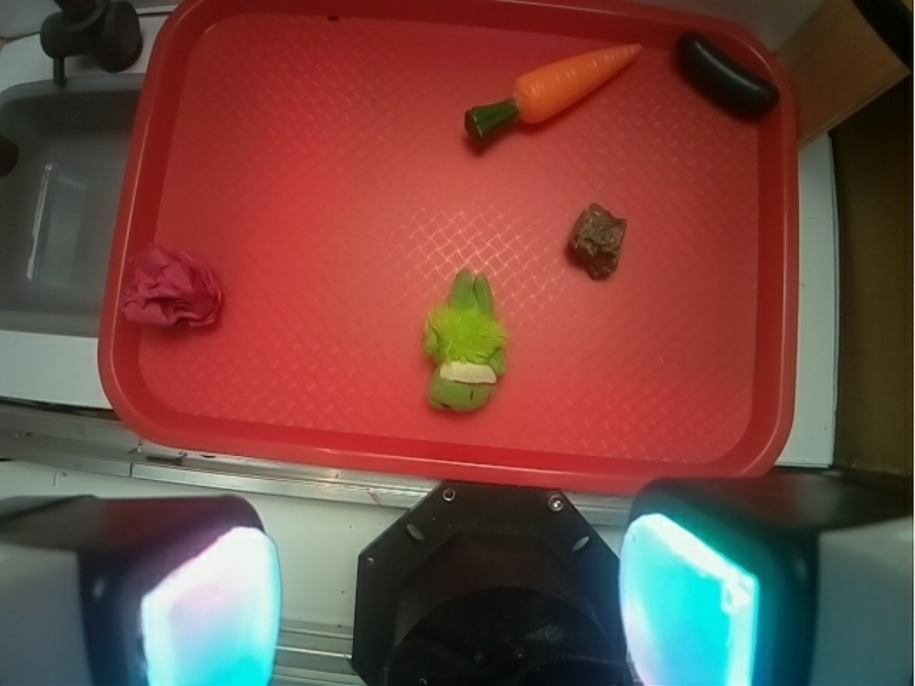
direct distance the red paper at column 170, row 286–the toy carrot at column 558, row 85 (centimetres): 25
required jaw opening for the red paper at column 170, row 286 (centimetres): 5
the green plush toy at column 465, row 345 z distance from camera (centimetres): 26
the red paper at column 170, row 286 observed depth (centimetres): 26
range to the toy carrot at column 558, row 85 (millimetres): 274
